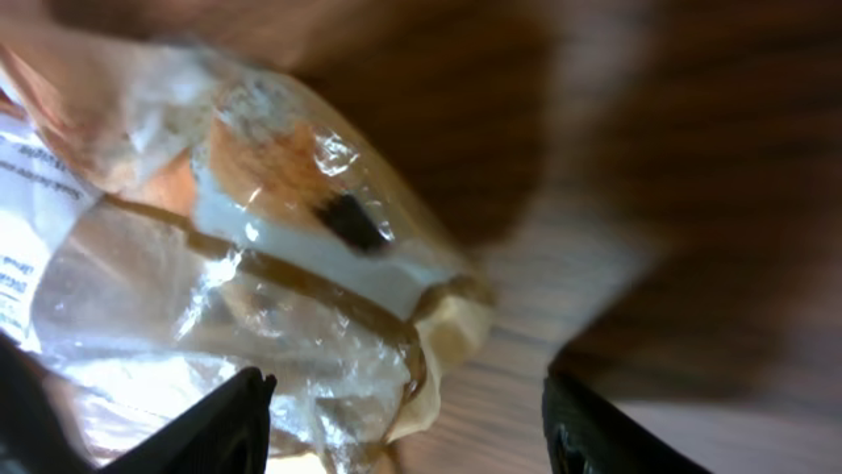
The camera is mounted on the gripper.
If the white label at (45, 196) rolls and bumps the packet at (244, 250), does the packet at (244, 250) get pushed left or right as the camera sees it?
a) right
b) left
a
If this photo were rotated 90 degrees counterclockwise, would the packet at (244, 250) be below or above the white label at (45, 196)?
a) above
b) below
a
